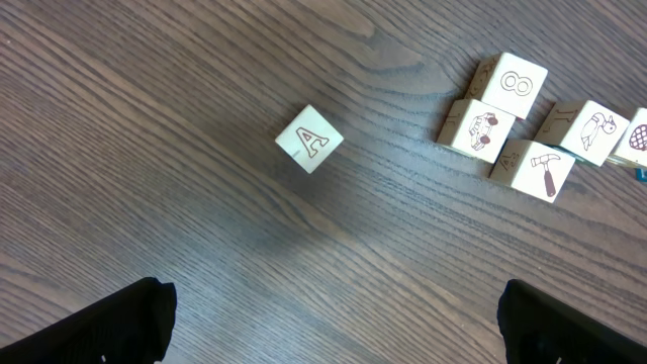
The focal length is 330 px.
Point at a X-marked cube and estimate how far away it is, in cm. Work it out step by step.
Location: (308, 140)
Endpoints: (292, 122), (327, 157)
Span in the image = √((327 − 292)² + (157 − 122)²) = 49 px
Physical span ≈ 2.9 cm
Depth = focal length × physical span ÷ span in the image = 330 × 2.9 ÷ 49 = 19.5 cm
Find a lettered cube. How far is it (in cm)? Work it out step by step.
Location: (582, 127)
Endpoints: (570, 151), (596, 103)
Span in the image = √((596 − 570)² + (151 − 103)²) = 55 px
Physical span ≈ 3.1 cm
Depth = focal length × physical span ÷ span in the image = 330 × 3.1 ÷ 55 = 18.6 cm
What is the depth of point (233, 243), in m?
0.237
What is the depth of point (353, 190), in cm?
23.0
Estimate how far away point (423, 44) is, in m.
0.212
